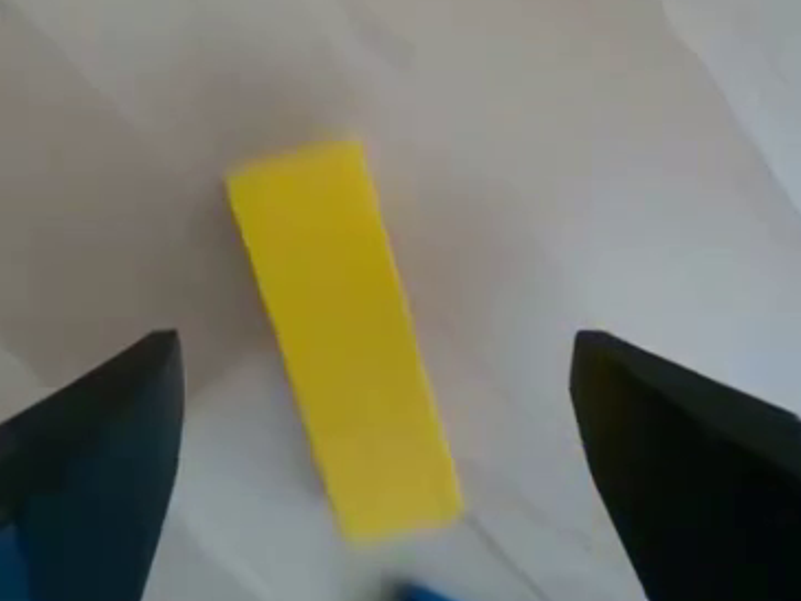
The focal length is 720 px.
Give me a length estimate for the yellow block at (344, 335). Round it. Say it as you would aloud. Seven centimetres.
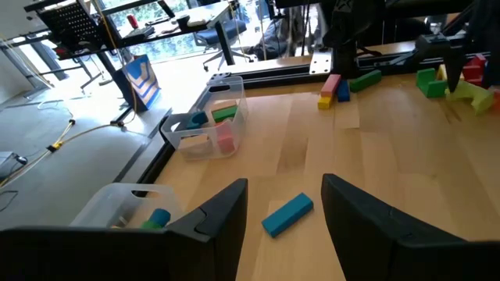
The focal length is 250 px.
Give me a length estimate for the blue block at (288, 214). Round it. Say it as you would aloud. Eight centimetres.
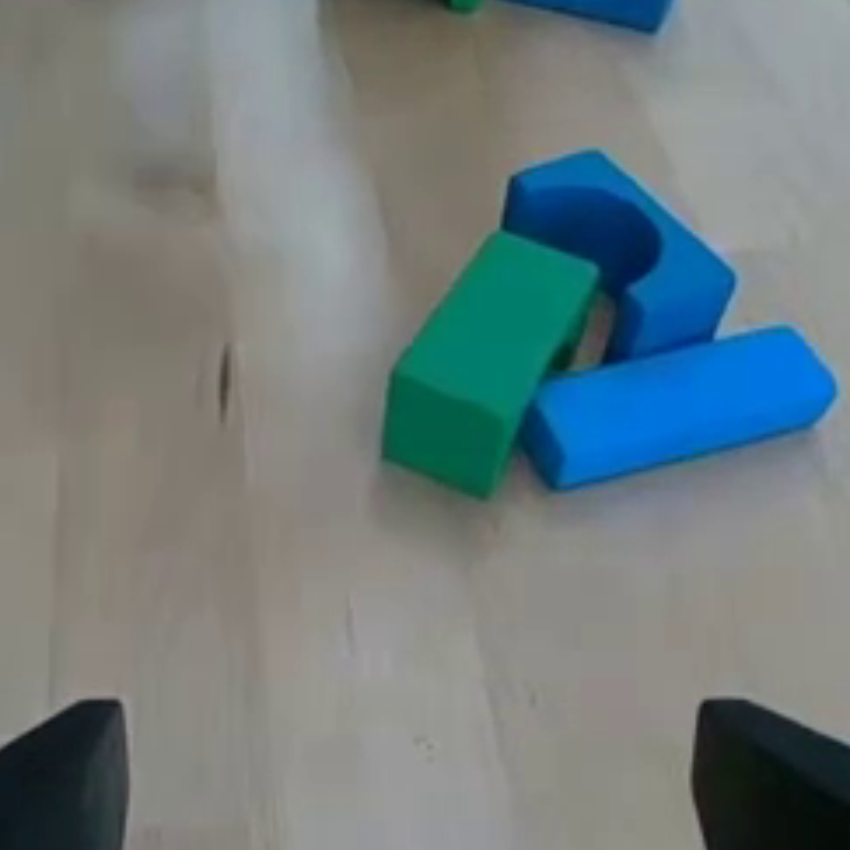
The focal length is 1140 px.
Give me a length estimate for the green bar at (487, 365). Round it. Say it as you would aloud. Seven centimetres.
